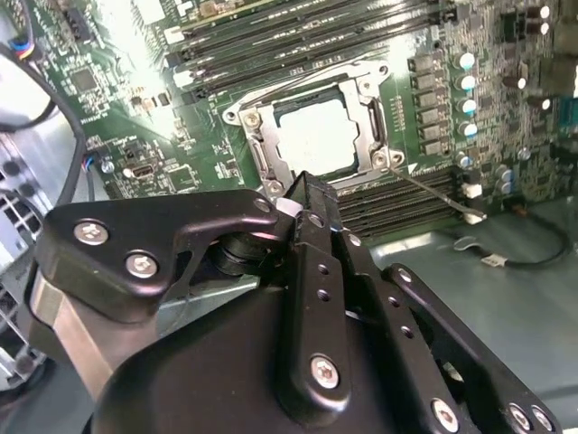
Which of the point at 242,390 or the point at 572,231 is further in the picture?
the point at 572,231

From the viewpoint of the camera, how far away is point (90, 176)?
0.691 feet

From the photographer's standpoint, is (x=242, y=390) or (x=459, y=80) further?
(x=459, y=80)

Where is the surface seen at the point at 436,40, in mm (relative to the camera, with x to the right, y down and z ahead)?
(85, -100, 203)

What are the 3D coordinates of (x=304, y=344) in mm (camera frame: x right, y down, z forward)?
(3, 25, 68)

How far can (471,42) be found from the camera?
0.669 ft

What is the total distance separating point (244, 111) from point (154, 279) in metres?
0.162

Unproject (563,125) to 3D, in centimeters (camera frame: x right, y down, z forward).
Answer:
(17.6, -5.7, 22.6)

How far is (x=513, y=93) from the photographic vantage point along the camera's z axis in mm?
218

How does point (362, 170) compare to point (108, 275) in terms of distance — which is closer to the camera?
point (108, 275)

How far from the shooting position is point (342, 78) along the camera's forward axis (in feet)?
0.688

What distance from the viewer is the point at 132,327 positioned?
7.0cm

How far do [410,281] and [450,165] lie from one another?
14.8cm

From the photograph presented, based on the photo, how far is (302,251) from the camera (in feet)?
0.329

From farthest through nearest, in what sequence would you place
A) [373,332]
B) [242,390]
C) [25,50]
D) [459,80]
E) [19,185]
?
[19,185]
[459,80]
[25,50]
[373,332]
[242,390]

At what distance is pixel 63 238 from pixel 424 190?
22.6cm

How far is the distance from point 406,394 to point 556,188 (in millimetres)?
250

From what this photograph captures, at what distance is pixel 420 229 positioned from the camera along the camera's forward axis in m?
0.261

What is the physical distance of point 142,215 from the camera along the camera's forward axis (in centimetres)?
8.4

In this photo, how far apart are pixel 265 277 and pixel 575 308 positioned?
164 mm

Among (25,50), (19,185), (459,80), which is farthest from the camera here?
(19,185)

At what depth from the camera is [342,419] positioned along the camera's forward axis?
64 millimetres

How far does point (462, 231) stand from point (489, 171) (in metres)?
0.045
